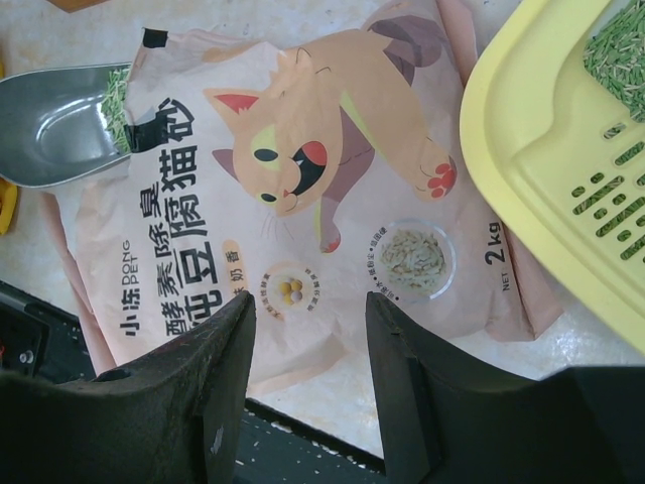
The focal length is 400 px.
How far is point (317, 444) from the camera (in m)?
0.308
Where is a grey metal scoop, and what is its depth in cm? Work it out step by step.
Pixel: (56, 141)
Edge pixels: (65, 69), (65, 182)
Span in pixels = 182 - 69 = 113 px
True span ≈ 7.7 cm
Distance = focal length × true span / span in pixels = 400 × 7.7 / 113 = 27.3 cm
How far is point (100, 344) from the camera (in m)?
0.265
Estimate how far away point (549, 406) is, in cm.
4.0
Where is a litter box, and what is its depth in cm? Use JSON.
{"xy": [547, 136], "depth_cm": 17.4}
